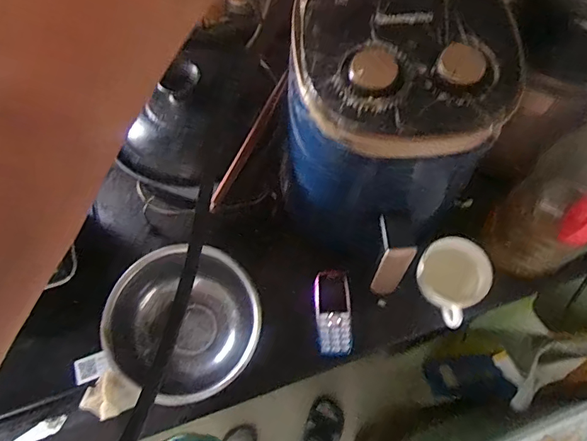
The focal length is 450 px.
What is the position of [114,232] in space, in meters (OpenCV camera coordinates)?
(-0.254, 0.017, 0.635)

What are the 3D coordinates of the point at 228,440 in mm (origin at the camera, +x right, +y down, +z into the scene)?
(-171, 582, 1183)

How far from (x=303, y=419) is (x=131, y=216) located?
83.6cm

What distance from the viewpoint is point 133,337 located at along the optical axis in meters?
0.57

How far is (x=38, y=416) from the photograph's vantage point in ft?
1.81

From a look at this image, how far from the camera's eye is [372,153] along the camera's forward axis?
1.306ft

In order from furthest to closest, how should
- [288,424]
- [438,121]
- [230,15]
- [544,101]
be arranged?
[288,424], [230,15], [544,101], [438,121]

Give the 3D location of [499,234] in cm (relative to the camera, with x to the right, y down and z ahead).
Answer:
(28.0, 1.8, 60.6)

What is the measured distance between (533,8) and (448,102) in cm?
23.7

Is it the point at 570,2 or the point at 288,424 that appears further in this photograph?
the point at 288,424

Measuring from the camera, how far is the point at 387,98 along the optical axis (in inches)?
15.49

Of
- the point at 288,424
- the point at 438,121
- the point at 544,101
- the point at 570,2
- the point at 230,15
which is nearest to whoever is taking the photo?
the point at 438,121

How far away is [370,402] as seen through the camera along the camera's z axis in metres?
1.24

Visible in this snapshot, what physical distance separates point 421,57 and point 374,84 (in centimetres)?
5.1

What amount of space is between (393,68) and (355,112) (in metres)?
0.05

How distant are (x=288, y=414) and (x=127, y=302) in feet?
2.68

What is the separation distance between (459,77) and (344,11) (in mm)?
124

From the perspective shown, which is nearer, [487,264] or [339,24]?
[339,24]

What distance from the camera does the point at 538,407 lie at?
79.2cm

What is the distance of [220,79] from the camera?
0.67 metres

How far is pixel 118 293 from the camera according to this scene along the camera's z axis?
548 millimetres

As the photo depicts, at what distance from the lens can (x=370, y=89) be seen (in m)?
0.39

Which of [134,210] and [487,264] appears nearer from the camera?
[487,264]
